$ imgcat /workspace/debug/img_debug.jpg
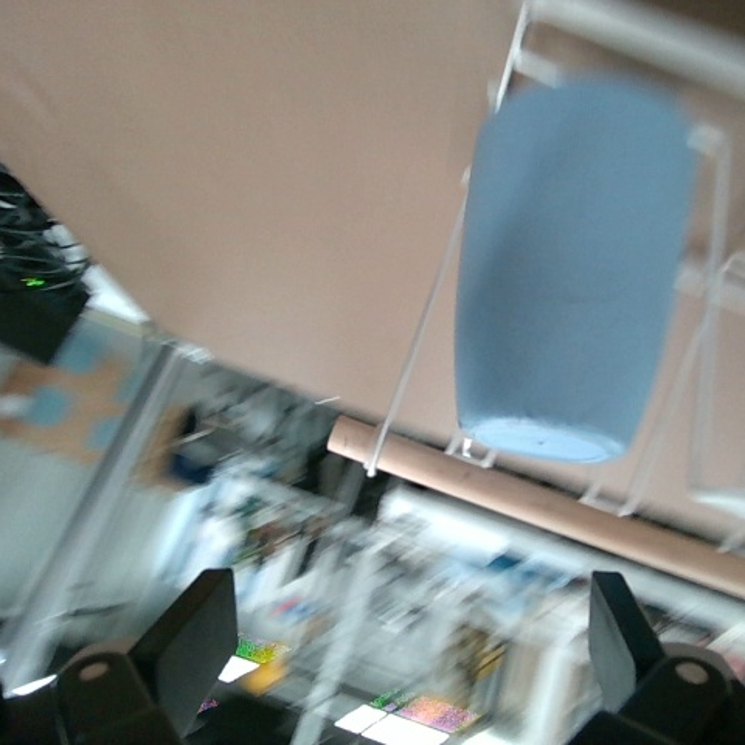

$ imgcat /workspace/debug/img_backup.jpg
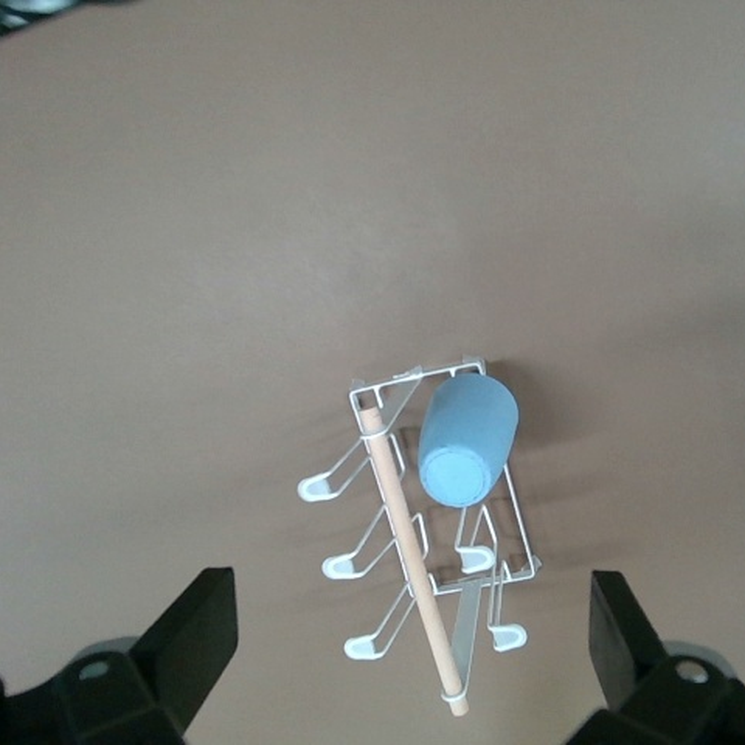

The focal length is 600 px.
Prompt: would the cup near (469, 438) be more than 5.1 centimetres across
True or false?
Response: True

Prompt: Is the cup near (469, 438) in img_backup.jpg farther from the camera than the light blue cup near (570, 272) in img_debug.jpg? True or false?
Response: True

